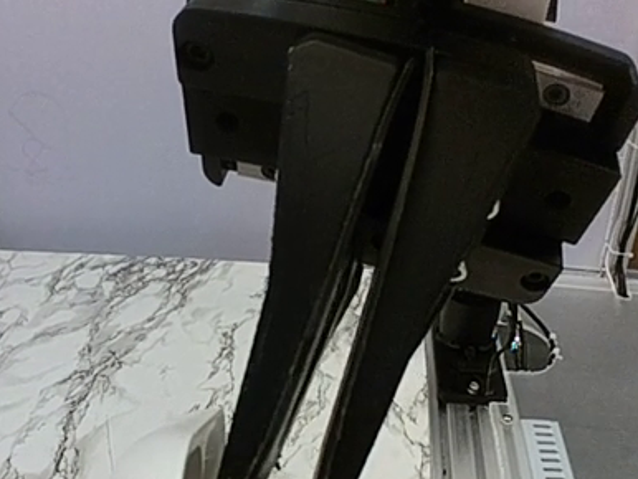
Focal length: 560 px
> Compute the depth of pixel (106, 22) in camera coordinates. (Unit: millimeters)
Roughly 709 mm from the viewpoint.
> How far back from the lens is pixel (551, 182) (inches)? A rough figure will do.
Pixel (551, 182) sits about 5 in away.
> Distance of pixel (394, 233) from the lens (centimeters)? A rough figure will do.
It's about 8 cm away.
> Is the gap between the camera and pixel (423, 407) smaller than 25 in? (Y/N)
Y.
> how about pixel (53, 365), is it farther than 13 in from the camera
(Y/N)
Y.
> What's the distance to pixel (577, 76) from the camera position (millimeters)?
Approximately 106 mm.
